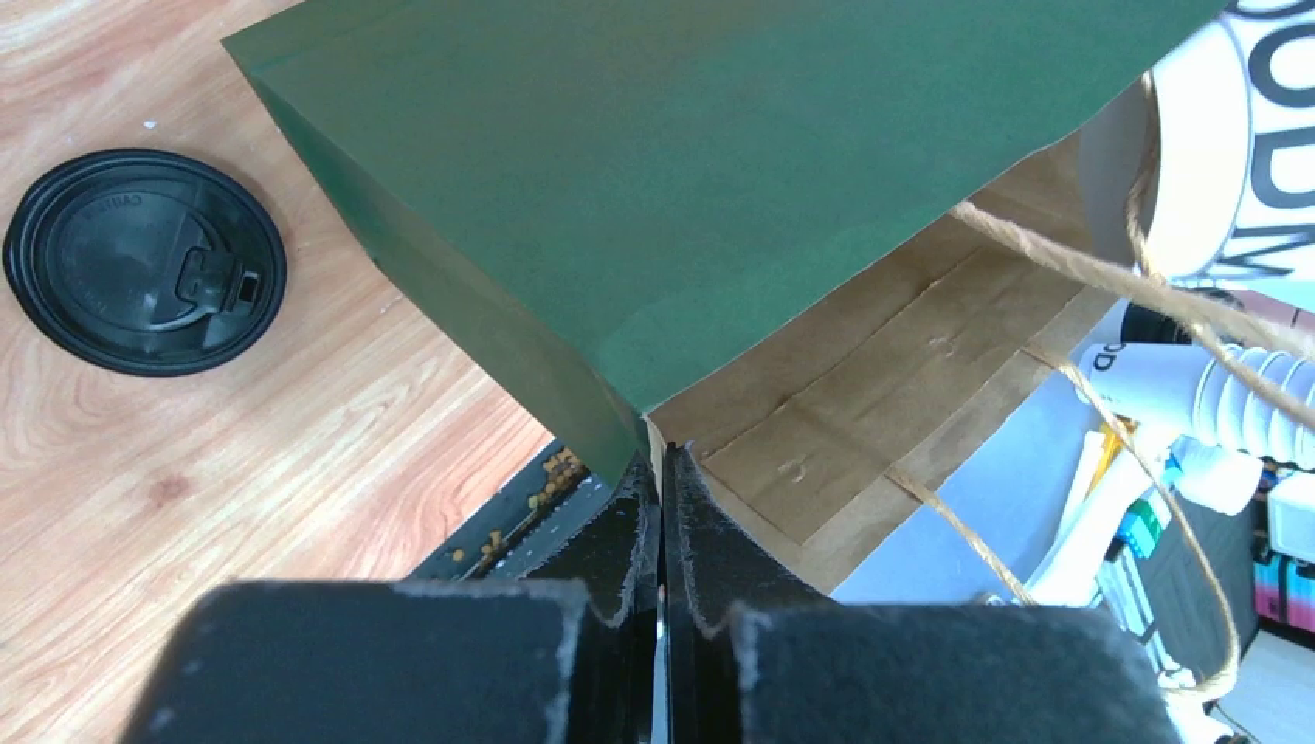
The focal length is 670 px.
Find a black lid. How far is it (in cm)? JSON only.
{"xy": [143, 247], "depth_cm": 27.7}
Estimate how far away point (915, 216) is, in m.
0.124
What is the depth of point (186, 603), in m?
0.319
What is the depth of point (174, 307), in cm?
28.3
